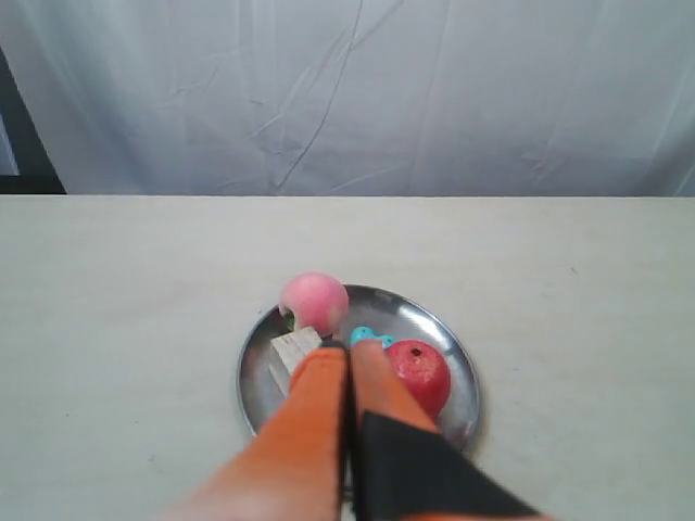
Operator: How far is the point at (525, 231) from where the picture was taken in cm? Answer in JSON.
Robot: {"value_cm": 85.0}
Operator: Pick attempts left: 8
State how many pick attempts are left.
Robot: 8 pick attempts
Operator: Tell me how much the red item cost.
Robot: The photo doesn't show what the red item cost, so I can't tell.
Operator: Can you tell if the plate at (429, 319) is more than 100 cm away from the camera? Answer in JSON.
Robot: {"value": false}
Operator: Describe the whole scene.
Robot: A round, shiny metal plate sits on a pale tabletop, holding a pink peach-like item, a pale block, a small blue object and a round red fruit-like item. An orange and black gripper reaches in from the bottom and hides part of the plate. A light grey sheet hangs behind the table.
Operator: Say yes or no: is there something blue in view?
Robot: Yes, there is a small blue object in view.
